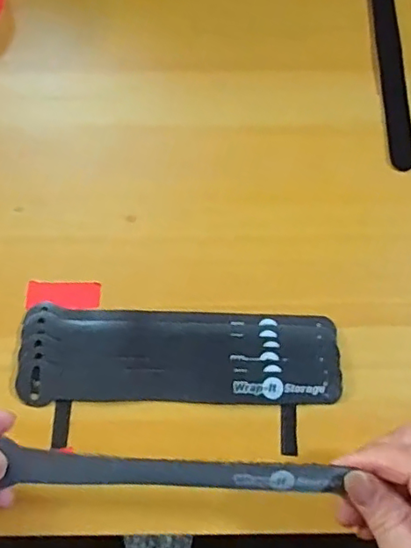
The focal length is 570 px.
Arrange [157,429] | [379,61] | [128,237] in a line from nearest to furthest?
[157,429] < [128,237] < [379,61]

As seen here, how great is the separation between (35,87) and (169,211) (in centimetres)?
15.0

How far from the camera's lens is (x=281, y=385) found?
36.0 centimetres

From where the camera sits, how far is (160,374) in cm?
36.6

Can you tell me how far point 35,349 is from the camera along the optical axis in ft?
1.20

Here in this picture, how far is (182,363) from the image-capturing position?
0.37 meters

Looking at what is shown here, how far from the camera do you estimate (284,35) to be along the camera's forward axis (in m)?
0.44

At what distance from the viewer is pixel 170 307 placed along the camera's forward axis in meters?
0.38

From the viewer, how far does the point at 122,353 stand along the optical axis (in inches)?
14.50

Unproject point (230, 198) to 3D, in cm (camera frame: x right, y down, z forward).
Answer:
(1.8, -5.3, 40.1)

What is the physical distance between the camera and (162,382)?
1.197ft

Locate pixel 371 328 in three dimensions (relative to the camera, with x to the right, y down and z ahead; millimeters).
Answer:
(108, 35, 378)

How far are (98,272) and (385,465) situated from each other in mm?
211

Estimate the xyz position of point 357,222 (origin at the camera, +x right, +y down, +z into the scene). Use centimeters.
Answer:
(10.6, -3.6, 39.8)

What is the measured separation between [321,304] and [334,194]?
3.18 inches

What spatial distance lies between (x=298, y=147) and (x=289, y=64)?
75 millimetres

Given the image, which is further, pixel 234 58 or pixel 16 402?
pixel 234 58

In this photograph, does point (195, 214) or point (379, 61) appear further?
point (379, 61)

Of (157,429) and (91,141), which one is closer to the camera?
(157,429)

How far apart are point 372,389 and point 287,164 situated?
16.3cm

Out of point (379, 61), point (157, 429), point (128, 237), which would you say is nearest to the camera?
point (157, 429)

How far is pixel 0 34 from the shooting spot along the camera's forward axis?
0.45m

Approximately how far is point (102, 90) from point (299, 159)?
0.16m
